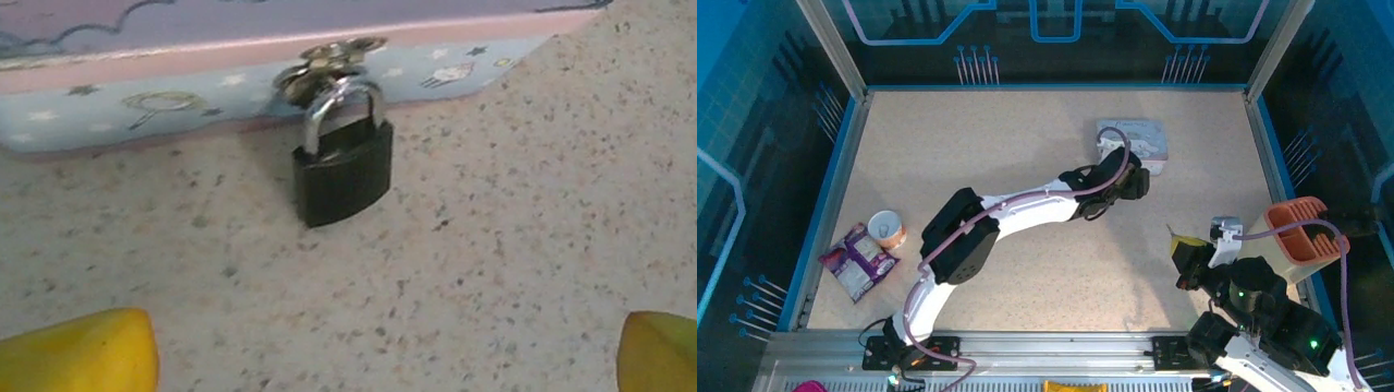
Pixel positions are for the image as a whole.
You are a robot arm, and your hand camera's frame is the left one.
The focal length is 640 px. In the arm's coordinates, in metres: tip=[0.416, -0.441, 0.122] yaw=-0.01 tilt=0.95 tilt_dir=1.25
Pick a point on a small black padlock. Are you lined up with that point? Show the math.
Small black padlock: at (340, 165)
Where the gripper would land if it went straight down: (245, 365)
Gap right in the image ≈ 0.017 m
Gap up in the image ≈ 0.054 m
Image right, in the arm's axes = (cos(yaw), sin(yaw)) = (cos(-0.01), sin(-0.01)) = (1.000, -0.010)
Image up, in the arm's axes = (-sin(yaw), cos(yaw)) = (0.010, 1.000)
Move = gap right × image right + gap up × image up = 0.017 × (1.000, -0.010) + 0.054 × (0.010, 1.000) = (0.018, 0.054) m
Goal = tip + move = (0.416, -0.441) + (0.018, 0.054) = (0.434, -0.387) m
Length of the move = √(0.018² + 0.054²) = 0.057 m
Lined up (within 0.02 m)? 0.057 ≥ 0.02, so no
